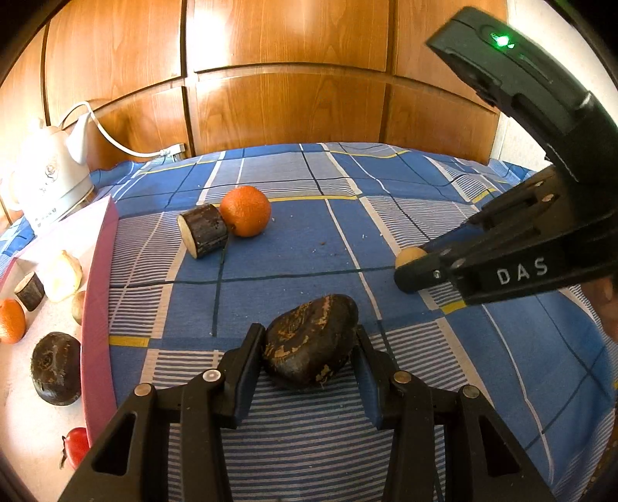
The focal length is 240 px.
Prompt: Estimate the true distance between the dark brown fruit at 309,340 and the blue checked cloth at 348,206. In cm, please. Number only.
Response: 17.4

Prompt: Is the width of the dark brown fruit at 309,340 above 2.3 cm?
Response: Yes.

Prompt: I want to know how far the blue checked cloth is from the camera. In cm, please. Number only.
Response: 23.2

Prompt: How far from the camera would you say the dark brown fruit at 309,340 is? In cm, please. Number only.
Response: 9.0

